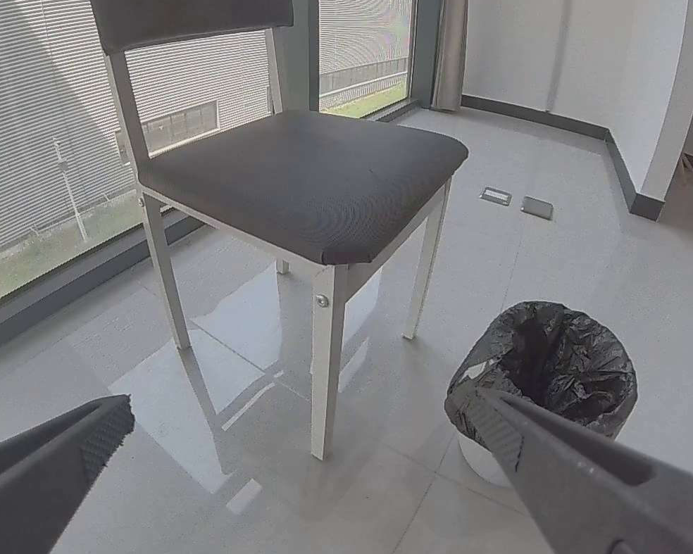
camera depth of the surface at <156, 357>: 72.4 cm.
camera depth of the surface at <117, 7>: 32.3 cm.
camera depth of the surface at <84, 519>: 44.6 cm.
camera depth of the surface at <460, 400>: 51.0 cm.
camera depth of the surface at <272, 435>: 63.0 cm.
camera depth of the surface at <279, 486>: 55.9 cm.
